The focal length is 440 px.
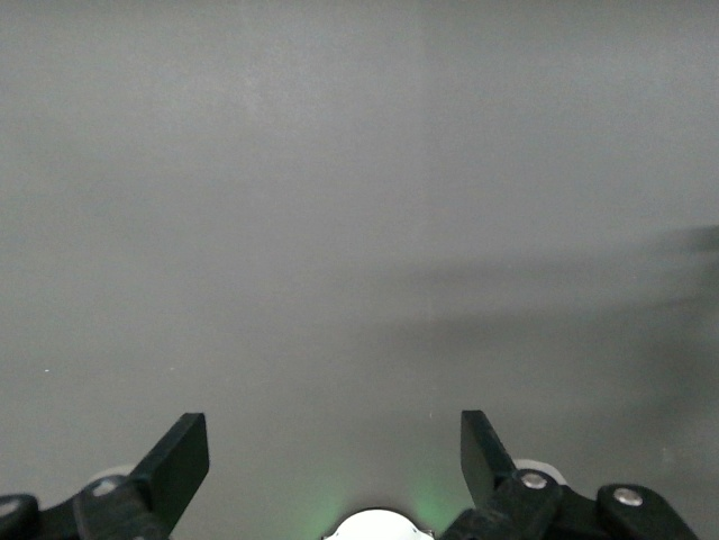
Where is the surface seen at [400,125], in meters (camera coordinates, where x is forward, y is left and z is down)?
(0.544, -0.047, -0.187)

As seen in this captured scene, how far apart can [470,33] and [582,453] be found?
0.621 metres

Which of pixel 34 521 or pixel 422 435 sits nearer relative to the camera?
pixel 34 521

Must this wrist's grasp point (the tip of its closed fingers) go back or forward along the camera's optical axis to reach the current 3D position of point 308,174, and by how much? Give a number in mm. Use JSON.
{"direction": "forward", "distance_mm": 397}

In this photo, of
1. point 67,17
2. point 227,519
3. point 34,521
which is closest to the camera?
point 34,521

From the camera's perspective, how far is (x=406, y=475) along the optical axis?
680 millimetres

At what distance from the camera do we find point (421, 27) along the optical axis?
0.515 metres

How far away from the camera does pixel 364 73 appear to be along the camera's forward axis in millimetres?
529

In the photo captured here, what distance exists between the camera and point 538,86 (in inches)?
20.89

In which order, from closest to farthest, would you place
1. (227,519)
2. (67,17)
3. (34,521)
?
(34,521) < (67,17) < (227,519)

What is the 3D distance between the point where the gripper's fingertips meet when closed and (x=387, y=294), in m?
0.441

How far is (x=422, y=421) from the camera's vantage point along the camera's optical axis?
654mm

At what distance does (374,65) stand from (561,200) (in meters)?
0.294

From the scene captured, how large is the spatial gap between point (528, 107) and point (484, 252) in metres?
0.189

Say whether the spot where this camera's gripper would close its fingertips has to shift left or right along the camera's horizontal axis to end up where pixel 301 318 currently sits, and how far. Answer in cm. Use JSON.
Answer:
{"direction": "left", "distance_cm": 7.6}

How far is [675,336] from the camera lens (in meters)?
0.615

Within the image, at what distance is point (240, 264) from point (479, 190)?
1.091ft

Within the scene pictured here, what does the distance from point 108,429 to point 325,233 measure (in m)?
0.457

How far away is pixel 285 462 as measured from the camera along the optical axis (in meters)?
0.677

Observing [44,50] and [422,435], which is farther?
[422,435]

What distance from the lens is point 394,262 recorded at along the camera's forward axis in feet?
1.937

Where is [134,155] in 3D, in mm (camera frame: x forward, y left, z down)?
(557, 295, -153)

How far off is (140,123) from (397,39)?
1.100ft

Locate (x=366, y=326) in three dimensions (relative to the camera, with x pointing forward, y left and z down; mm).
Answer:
(615, -5, 73)

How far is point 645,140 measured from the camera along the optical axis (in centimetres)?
54.6

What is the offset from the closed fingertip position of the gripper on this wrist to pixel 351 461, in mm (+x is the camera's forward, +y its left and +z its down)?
(510, 8, 228)

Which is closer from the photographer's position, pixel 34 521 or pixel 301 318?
pixel 34 521
